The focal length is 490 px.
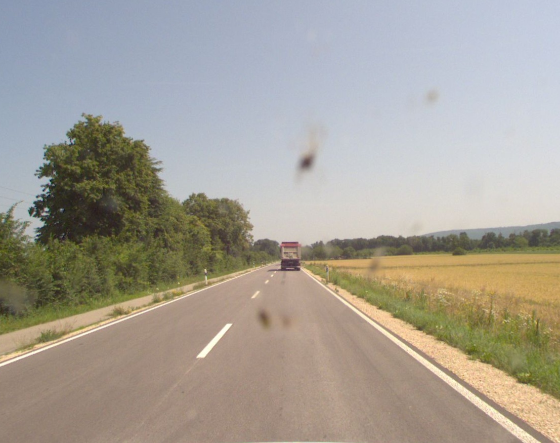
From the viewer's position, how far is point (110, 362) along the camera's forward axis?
24.9 ft

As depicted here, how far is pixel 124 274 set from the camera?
97.2 ft

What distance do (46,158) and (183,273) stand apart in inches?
536

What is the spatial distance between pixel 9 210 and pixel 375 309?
1312 centimetres

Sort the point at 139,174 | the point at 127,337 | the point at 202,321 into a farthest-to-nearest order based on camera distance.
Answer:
the point at 139,174 > the point at 202,321 > the point at 127,337

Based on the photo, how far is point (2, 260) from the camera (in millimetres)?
16331

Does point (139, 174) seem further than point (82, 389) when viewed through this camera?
Yes

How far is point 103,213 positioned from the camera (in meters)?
34.8

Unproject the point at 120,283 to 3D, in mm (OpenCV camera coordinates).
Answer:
(-9287, 3574, 28242)

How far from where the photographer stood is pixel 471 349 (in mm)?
8180

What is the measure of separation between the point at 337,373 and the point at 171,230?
40187 mm

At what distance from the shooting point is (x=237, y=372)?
6.65 m

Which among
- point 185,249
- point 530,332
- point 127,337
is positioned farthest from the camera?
point 185,249

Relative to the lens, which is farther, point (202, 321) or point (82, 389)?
point (202, 321)

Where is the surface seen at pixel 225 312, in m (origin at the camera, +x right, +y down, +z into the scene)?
(-1.63, 2.67, 14.35)

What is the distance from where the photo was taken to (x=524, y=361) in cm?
678

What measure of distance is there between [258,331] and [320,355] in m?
2.78

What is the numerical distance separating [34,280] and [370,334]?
13.8 m

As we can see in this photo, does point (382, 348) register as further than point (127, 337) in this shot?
No

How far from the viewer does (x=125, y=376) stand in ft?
21.2

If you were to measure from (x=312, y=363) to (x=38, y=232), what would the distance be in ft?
109

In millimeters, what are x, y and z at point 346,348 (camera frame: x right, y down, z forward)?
(1136, 2168, 8319)

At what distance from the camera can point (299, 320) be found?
12.3 metres
